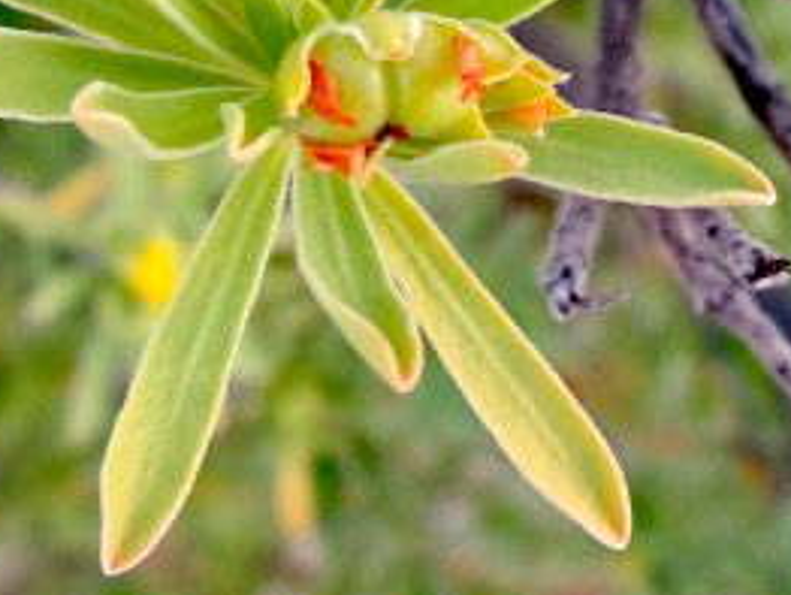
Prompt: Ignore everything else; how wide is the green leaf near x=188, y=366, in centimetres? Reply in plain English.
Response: Looks like 0.6 cm.

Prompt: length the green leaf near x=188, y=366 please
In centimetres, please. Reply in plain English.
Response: I'd say 3.2 cm.

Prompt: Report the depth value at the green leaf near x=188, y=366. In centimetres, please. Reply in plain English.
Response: 15.8 cm, roughly.

